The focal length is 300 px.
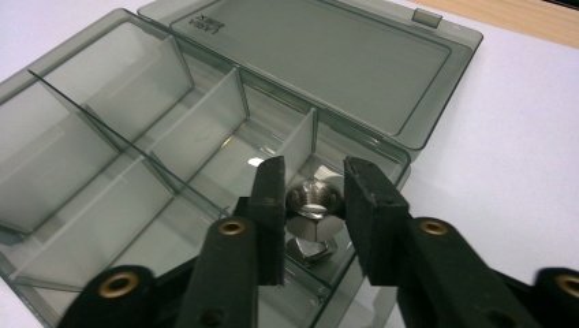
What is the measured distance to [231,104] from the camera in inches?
6.51

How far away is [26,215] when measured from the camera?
149mm

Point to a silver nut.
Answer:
(313, 200)

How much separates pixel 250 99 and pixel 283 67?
0.036 metres

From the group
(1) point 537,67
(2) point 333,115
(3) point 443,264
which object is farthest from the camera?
(1) point 537,67

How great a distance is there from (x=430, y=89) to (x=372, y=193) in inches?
5.73

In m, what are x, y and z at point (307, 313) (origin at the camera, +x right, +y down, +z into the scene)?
(0.008, 0.067, 0.132)

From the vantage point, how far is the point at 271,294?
137mm

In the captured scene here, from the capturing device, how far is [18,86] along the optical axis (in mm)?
159

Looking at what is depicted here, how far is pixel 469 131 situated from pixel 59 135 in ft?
0.733

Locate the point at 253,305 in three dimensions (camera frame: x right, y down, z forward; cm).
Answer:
(-0.6, 2.3, 4.8)

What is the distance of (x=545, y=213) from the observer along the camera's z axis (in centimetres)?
15.2

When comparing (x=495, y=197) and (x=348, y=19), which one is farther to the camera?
(x=348, y=19)

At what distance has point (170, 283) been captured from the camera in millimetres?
62

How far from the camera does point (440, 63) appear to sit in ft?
0.660

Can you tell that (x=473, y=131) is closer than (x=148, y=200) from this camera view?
No

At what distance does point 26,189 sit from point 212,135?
92mm

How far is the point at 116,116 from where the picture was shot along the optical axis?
16.4cm
